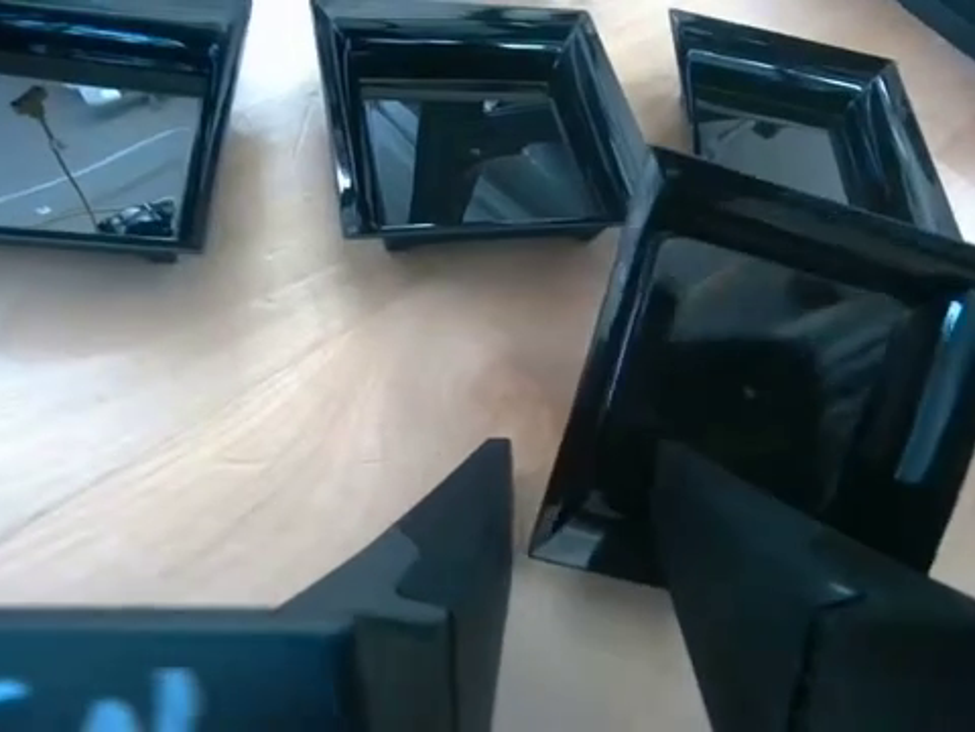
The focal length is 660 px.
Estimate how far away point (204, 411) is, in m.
0.128
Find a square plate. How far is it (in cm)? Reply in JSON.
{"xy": [807, 324], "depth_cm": 11.4}
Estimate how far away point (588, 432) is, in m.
0.110
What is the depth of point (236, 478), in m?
0.124
